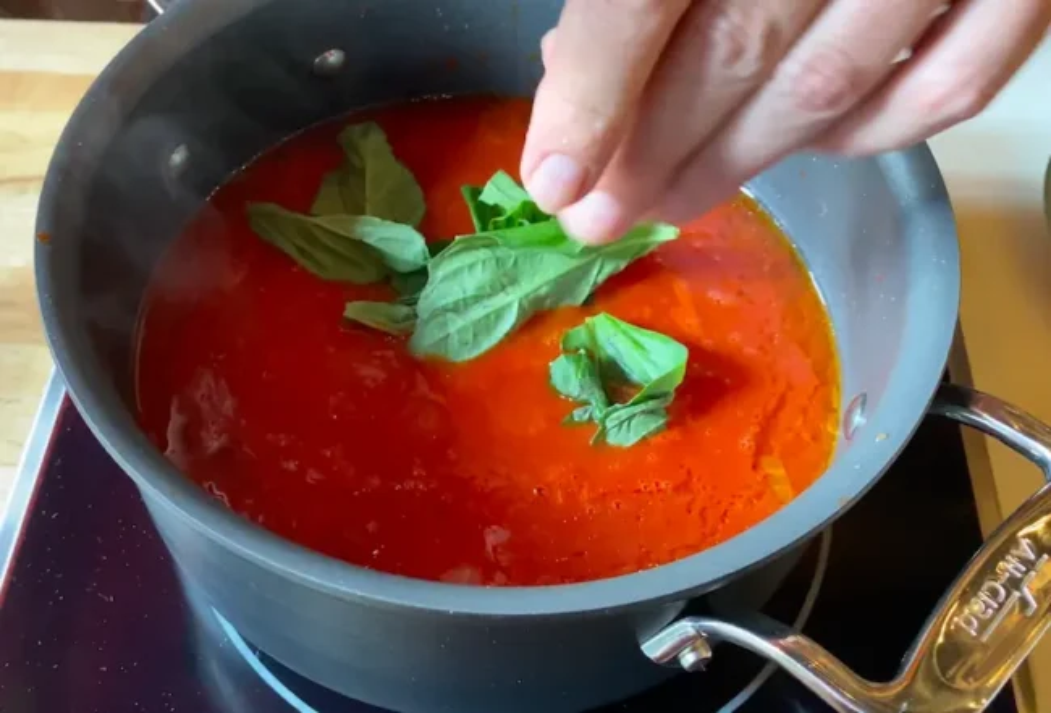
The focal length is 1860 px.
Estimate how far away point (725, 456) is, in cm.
54.1
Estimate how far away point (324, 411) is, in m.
0.541
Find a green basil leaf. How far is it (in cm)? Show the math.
Location: (513, 286)
Edge pixels: (413, 335), (678, 232)
Size in pixels = sqrt((678 - 413)^2 + (335 - 232)^2) = 284 px
Actual size: about 8.5 cm
Distance = focal length * actual size / size in pixels = 1860 * 8.5 / 284 = 55.7 cm
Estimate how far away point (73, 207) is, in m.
0.498
